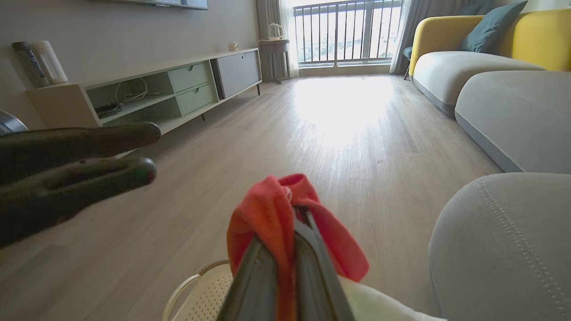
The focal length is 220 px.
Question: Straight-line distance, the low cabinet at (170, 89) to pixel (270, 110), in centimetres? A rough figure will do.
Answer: approximately 91 centimeters

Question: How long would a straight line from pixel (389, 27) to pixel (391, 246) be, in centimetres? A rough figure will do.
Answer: approximately 337 centimeters

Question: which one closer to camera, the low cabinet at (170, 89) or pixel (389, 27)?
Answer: the low cabinet at (170, 89)

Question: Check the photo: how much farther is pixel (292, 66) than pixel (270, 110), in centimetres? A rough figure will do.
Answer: approximately 129 centimeters

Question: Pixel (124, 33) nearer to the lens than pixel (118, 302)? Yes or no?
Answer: no

